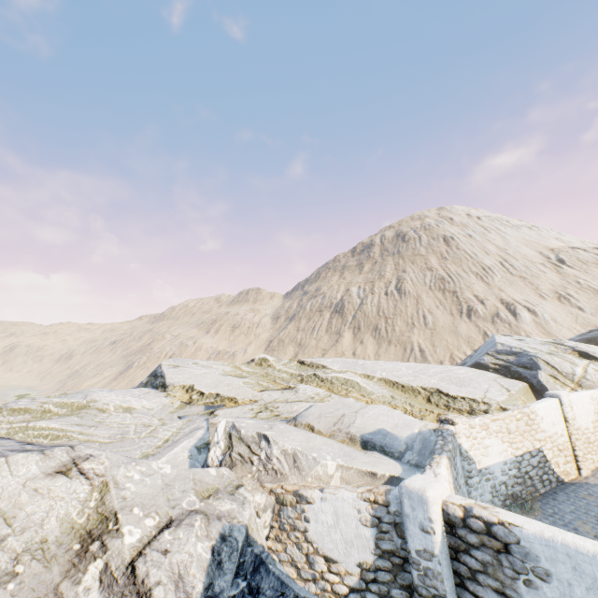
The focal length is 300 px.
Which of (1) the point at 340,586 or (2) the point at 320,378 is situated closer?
(1) the point at 340,586

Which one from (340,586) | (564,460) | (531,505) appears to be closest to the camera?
(340,586)

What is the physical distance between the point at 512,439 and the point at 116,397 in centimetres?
1603

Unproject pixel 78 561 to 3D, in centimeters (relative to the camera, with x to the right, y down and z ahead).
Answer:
(-329, 392, 448)

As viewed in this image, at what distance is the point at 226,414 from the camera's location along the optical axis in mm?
12344

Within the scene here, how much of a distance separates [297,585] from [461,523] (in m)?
2.80

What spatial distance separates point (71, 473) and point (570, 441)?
17.1m

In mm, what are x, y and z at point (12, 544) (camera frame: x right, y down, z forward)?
(-4131, 3538, 4312)

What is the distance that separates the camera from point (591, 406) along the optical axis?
1362 centimetres

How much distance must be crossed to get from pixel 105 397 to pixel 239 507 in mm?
9717

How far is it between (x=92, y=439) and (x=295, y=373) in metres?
9.93

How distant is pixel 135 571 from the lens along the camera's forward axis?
4301mm

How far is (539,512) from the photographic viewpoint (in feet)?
32.5

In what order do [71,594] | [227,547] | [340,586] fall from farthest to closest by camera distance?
[340,586]
[227,547]
[71,594]

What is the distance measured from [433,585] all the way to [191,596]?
12.8ft

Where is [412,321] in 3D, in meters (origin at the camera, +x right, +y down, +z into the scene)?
(20.29, 4.09, 53.44)

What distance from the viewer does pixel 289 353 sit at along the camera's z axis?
6153 centimetres

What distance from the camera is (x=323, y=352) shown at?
185 ft

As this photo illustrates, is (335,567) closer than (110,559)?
No

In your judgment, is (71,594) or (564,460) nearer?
(71,594)

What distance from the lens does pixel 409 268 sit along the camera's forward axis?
68625mm

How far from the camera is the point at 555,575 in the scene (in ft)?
13.1

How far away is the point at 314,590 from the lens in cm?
611
